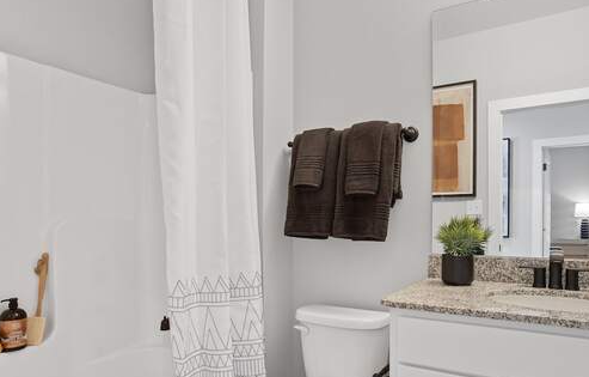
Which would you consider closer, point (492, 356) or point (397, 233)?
point (492, 356)

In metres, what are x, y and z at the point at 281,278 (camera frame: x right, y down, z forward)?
(-0.06, 0.44, 1.98)

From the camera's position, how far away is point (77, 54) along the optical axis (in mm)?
1774

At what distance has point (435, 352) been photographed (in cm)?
112

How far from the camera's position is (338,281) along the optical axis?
6.24 feet

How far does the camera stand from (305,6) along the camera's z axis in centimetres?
206

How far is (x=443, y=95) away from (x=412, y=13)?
0.40m

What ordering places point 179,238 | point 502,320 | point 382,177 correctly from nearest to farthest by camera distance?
point 502,320 → point 179,238 → point 382,177

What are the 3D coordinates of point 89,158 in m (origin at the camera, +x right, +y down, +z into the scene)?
(-0.82, -0.12, 1.71)

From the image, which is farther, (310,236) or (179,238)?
(310,236)

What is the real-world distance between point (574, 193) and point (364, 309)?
3.21 ft

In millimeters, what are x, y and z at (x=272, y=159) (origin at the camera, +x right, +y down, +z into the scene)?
(-96, -134, 1945)

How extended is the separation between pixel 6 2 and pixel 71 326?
1.20 metres

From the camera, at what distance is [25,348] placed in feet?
4.77

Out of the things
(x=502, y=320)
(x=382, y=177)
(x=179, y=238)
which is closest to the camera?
(x=502, y=320)

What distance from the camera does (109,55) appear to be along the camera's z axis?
188cm

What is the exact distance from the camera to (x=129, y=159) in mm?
1845

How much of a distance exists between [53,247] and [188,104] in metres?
0.75

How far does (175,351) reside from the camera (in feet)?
4.43

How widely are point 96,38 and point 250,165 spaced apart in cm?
90

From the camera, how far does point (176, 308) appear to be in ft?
4.45

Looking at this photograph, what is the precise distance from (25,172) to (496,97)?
1777mm
